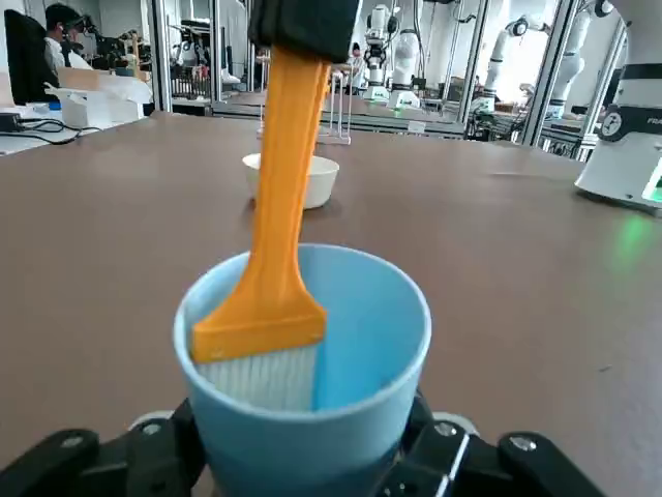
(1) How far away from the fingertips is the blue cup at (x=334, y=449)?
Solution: 71 mm
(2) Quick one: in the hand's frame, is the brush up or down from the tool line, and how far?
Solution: up: 33 mm
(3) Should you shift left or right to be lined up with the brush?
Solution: left
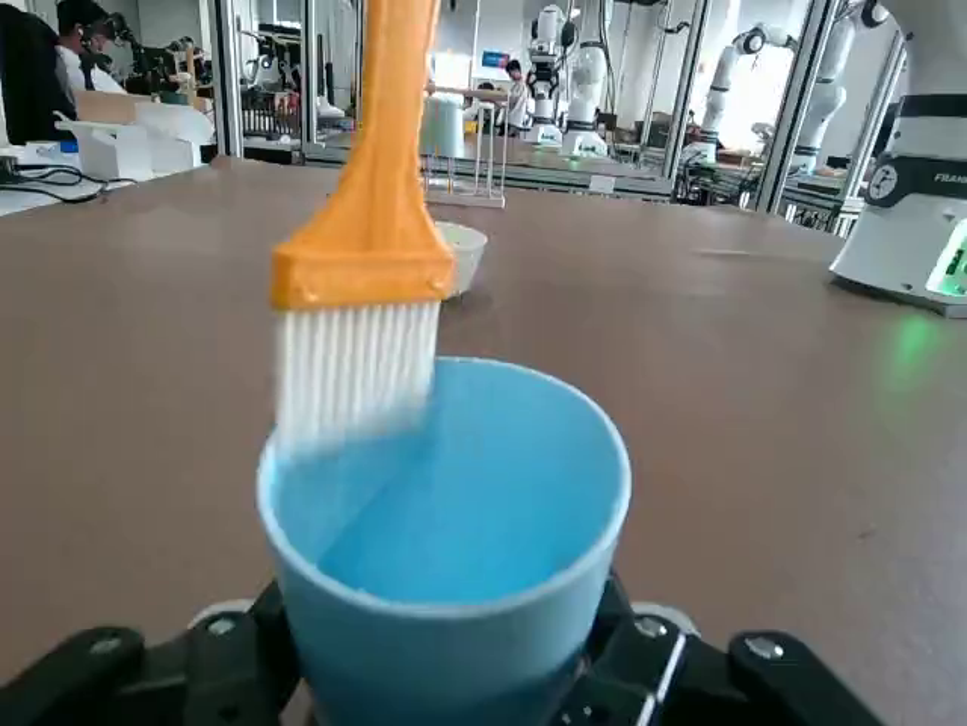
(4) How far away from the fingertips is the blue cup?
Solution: 5 mm
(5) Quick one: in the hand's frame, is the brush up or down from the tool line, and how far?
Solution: up: 74 mm
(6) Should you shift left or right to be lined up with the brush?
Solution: left
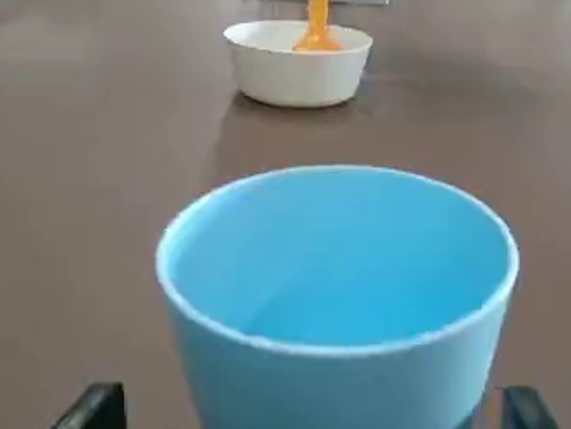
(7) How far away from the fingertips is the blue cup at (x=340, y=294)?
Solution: 28 mm
